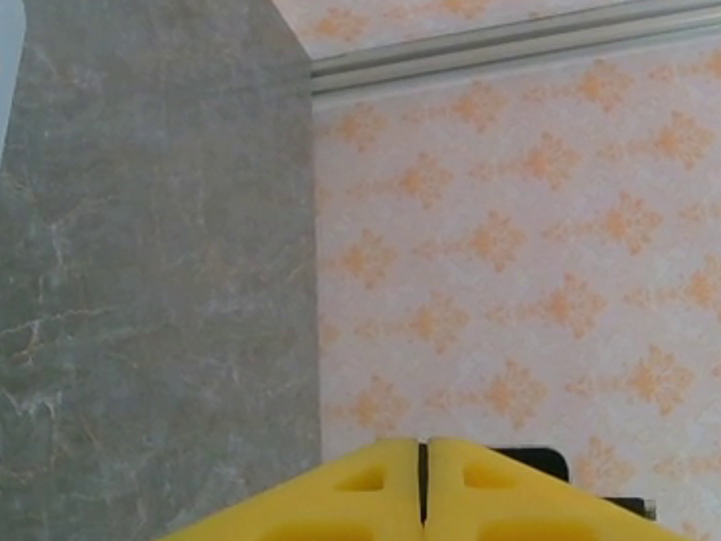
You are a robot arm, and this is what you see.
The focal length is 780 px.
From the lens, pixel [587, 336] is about 68 cm away.
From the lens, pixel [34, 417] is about 32 cm away.
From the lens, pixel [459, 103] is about 77 cm away.
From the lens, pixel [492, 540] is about 7 cm away.
